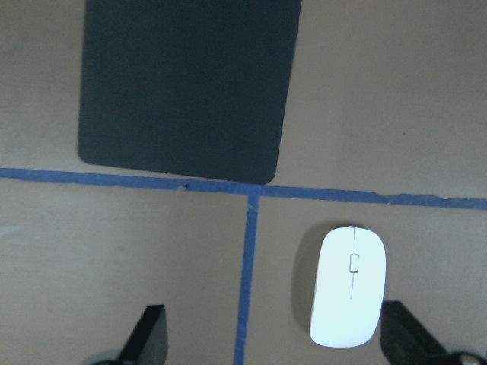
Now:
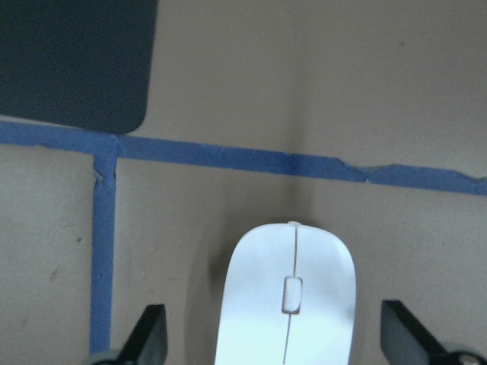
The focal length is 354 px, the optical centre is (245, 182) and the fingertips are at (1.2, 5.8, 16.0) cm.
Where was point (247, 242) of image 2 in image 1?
[329, 237]
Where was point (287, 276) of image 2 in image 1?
[351, 253]
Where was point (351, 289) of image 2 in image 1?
[383, 259]
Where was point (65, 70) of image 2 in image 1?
[235, 153]
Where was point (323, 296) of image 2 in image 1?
[370, 263]
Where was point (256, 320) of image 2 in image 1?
[336, 275]
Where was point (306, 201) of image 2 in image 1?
[357, 214]
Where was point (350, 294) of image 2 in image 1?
[383, 262]
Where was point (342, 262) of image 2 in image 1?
[378, 246]
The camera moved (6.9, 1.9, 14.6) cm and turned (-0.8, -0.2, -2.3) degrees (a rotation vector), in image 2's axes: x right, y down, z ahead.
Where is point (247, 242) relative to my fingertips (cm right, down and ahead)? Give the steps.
In image 1: (329, 237)
Lens distortion: small
Without the rotation = (329, 237) rotated by (0.8, 0.2, 2.3) degrees = (328, 235)
Parallax in x = 328 − 247 = 81 px
Pixels from centre = 328 − 245 = 83 px
Depth = (focal length × move right − pixels from centre × move ahead) / parallax = (354 × 6.9 − 83 × 14.6) / 81 = (2442.6 − 1211.8) / 81 = 1230.8 / 81 = 15.2 cm
Right of the camera = (x − centre x) × depth / focal length = (247 − 245) × 15.2 / 354 = 0.1 cm
Down from the camera = (y − centre y) × depth / focal length = (242 − 182) × 15.2 / 354 = 2.6 cm
From the fingertips = (right, down, depth) − fingertips = (0.1, 2.6, 15.2) − (1.2, 5.8, 16.0) = (-1.1, -3.2, -0.8) cm
Is that point where the fingertips would close? no
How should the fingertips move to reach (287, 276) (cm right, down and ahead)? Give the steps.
In image 1: (351, 253)
Lens distortion: small
Without the rotation = (351, 253) rotated by (0.8, 0.2, 2.3) degrees = (349, 252)
Parallax in x = 349 − 287 = 62 px
Pixels from centre = 349 − 245 = 104 px
Depth = (focal length × move right − pixels from centre × move ahead) / parallax = (354 × 6.9 − 104 × 14.6) / 62 = (2442.6 − 1518.4) / 62 = 924.2 / 62 = 14.9 cm
Right of the camera = (x − centre x) × depth / focal length = (287 − 245) × 14.9 / 354 = 1.8 cm
Down from the camera = (y − centre y) × depth / focal length = (276 − 182) × 14.9 / 354 = 4.0 cm
From the fingertips = (right, down, depth) − fingertips = (1.8, 4.0, 14.9) − (1.2, 5.8, 16.0) = (0.6, -1.8, -1.1) cm
Is that point where the fingertips would close? no
